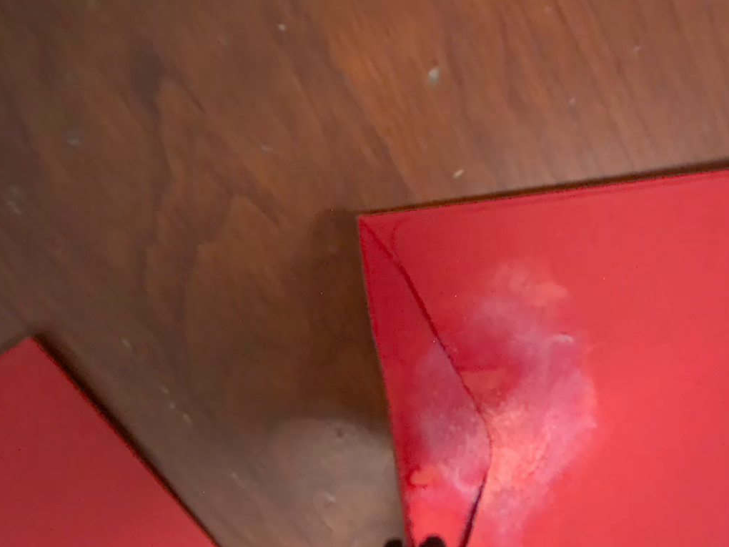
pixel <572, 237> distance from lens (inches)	3.8
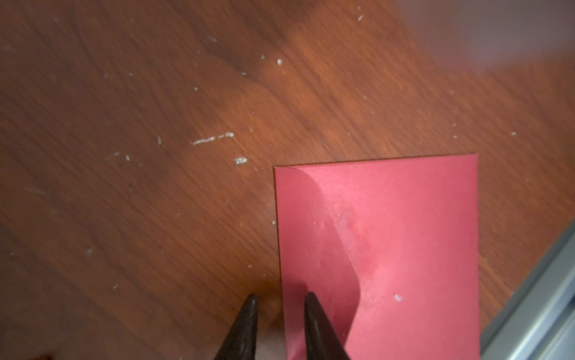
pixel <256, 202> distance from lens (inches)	3.6
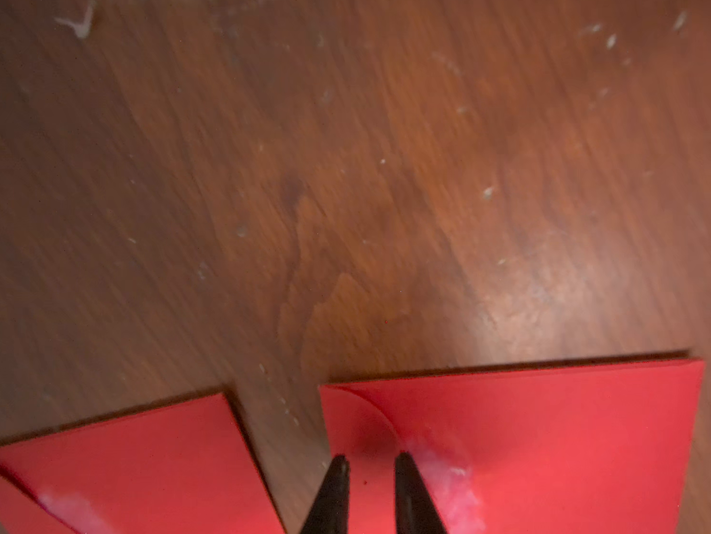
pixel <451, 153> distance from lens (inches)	3.3
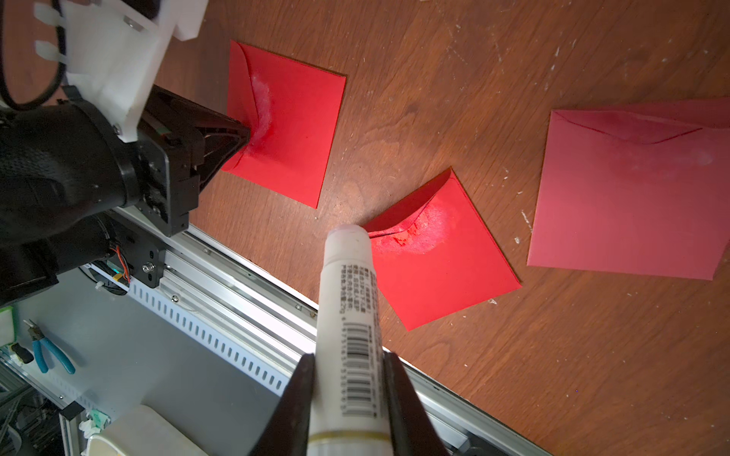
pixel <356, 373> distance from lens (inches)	2.9
